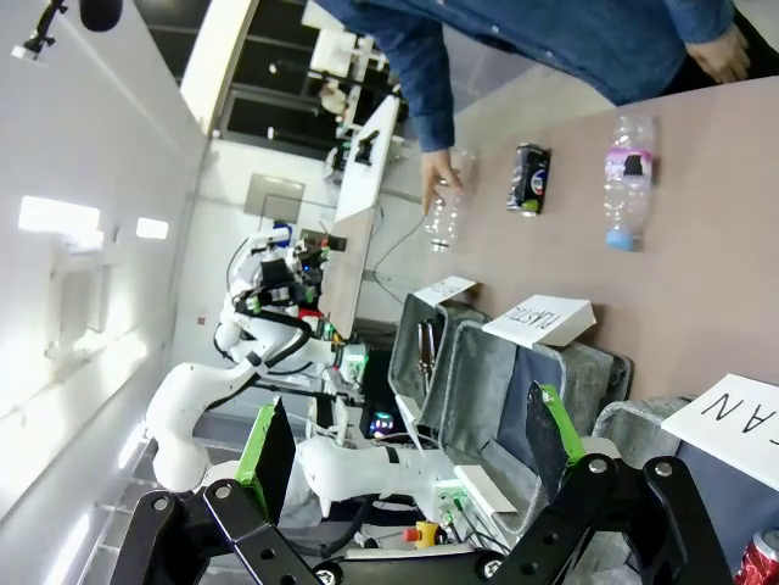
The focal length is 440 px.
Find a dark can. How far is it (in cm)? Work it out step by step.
Position in the image: (530, 179)
Edges: (512, 176), (547, 183)
Size in the image = sqrt((547 - 512)^2 + (183 - 176)^2) = 36 px
True size: about 5.7 cm
Depth = focal length * true size / size in the image = 440 * 5.7 / 36 = 69.7 cm
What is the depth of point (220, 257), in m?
4.669
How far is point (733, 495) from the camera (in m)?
0.272
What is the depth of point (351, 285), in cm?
185.4
